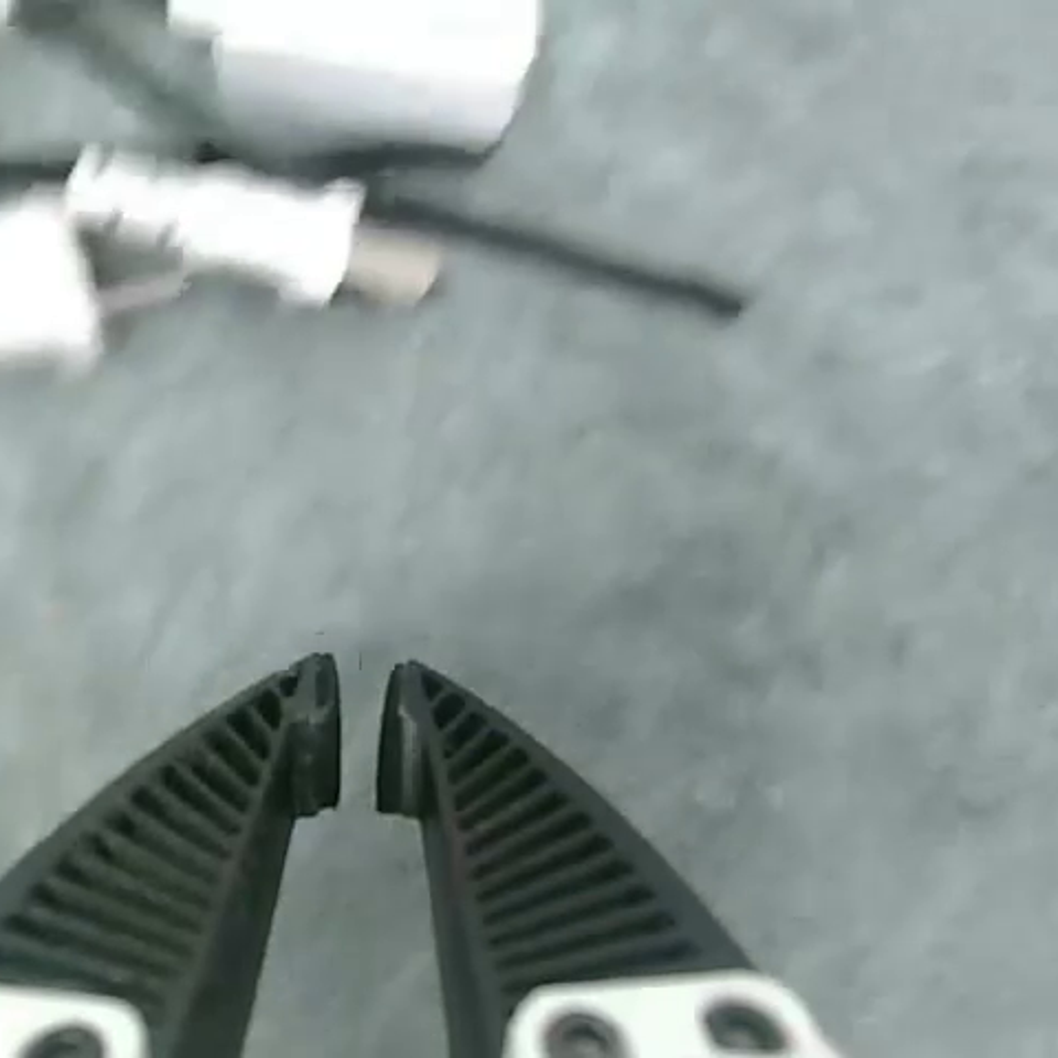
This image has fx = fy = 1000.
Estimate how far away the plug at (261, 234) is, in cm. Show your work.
Actual size ≈ 6.0 cm
Edges: (67, 208), (440, 258)
Apparent size = √((440 - 67)² + (258 - 208)²) = 376 px
Depth = focal length · actual size / apparent size = 1000 · 6.0 / 376 = 16.0 cm
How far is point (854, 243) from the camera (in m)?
0.19
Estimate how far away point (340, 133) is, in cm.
16.2
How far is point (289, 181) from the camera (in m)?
0.17
